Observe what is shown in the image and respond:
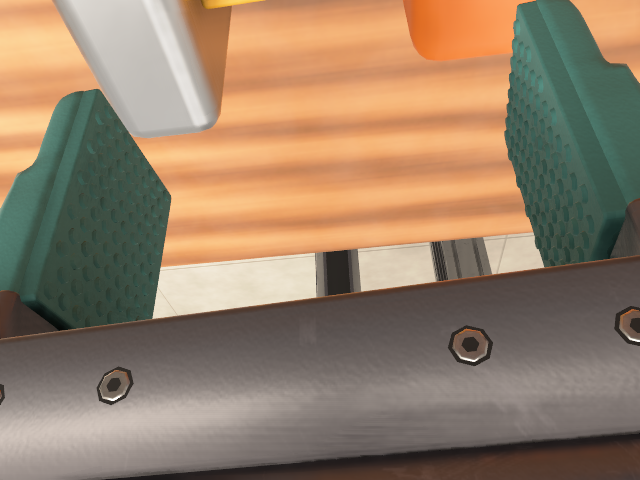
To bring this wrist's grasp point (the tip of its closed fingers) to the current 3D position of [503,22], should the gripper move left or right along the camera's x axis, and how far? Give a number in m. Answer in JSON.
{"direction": "right", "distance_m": 0.059}

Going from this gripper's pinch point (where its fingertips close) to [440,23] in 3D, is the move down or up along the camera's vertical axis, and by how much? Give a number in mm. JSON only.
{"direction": "up", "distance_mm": 40}

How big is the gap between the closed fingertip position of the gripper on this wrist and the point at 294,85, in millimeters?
238

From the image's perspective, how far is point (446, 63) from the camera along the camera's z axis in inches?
13.59

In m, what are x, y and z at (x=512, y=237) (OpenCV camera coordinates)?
(0.620, -0.008, 1.795)

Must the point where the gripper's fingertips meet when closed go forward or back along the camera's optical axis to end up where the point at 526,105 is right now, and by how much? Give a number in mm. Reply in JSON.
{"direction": "back", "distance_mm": 18}

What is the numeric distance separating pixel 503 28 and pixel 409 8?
31 millimetres

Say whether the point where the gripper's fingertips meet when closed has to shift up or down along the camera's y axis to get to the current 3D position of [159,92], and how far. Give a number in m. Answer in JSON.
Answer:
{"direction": "up", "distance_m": 0.023}

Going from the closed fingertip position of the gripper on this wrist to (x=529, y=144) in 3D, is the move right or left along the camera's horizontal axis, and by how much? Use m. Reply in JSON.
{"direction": "right", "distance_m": 0.043}

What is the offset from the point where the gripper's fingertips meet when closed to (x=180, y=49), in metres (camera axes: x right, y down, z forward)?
(-0.045, -0.034, 0.055)

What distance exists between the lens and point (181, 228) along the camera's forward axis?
47.5 cm

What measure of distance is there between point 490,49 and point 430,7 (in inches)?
1.07

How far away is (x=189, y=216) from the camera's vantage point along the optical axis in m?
0.46

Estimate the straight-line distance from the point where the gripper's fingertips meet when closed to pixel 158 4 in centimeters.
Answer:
7.6

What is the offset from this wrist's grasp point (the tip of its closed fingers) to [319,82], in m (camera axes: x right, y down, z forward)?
(0.001, -0.071, 0.226)

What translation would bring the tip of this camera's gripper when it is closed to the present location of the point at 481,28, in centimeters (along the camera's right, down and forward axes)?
(5.3, -3.9, 5.0)

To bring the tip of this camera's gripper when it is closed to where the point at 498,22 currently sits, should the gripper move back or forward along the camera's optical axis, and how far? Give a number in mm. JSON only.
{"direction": "forward", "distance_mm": 48}

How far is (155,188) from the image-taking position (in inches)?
5.51

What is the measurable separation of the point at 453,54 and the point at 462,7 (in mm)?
18

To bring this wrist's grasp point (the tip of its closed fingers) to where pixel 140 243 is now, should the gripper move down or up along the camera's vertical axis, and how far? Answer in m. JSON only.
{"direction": "down", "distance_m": 0.029}
